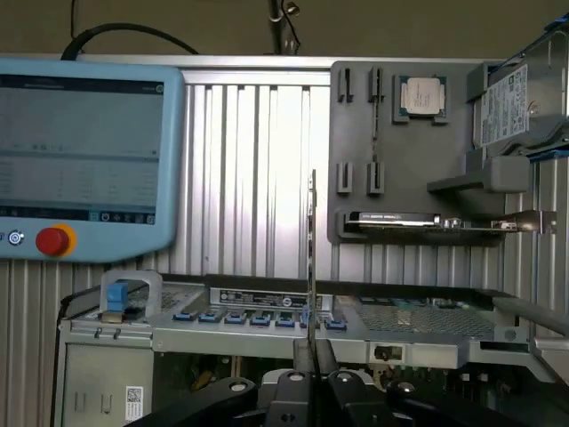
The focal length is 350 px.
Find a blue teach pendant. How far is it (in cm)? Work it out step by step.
Position in the image: (80, 161)
Opposite edges: (85, 261), (92, 62)
Apparent size = sqrt((92 - 85)^2 + (261 - 62)^2) = 199 px
Actual size: about 22.8 cm
Distance = focal length * actual size / apparent size = 350 * 22.8 / 199 = 40.1 cm
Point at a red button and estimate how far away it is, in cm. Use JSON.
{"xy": [53, 240], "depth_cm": 37.3}
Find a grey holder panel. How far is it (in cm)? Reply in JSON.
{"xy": [356, 134], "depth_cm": 41.1}
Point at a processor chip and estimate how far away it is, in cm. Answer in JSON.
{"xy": [421, 96], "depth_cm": 39.7}
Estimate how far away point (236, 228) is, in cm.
42.8
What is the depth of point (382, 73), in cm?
40.2
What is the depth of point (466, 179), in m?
0.32
